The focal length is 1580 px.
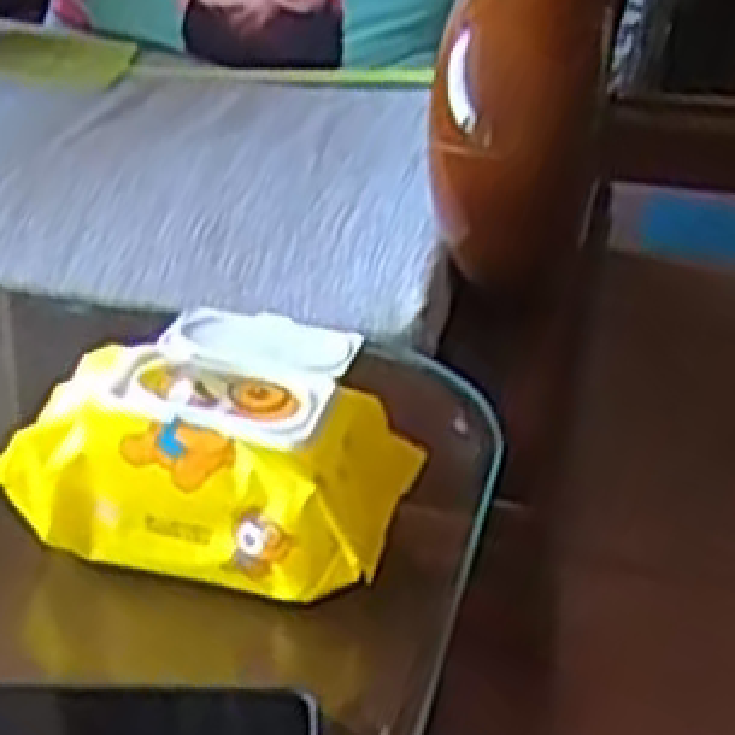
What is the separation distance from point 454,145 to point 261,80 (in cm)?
43.9

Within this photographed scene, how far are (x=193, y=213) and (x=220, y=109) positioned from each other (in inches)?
7.73

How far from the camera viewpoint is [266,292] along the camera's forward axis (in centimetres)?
105.9

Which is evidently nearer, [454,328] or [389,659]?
[389,659]

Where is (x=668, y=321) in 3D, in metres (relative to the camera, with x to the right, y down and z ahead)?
(0.275, -0.043, 1.481)

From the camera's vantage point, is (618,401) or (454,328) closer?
(454,328)

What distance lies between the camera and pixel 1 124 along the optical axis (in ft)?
4.069

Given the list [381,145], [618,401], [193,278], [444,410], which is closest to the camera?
[444,410]

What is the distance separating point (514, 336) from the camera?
1133mm

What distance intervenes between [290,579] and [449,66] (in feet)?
1.511

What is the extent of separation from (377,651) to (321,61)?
2.503 ft

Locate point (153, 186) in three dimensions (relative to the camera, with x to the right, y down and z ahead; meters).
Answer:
(-0.159, -0.134, 1.161)

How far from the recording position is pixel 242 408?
0.675 m

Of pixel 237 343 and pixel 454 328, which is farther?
pixel 454 328

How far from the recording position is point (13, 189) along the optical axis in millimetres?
1154

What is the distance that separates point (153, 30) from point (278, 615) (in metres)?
0.880

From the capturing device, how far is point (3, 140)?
47.59 inches

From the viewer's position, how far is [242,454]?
64.7 cm

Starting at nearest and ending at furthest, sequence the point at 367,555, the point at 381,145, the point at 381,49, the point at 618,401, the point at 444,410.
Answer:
the point at 367,555, the point at 444,410, the point at 381,145, the point at 381,49, the point at 618,401

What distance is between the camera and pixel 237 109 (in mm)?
1288

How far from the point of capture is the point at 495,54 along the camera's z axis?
1.043 m

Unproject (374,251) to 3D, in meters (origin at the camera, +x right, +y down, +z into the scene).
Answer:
(0.005, -0.079, 1.076)

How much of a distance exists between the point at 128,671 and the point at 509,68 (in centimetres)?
52.6
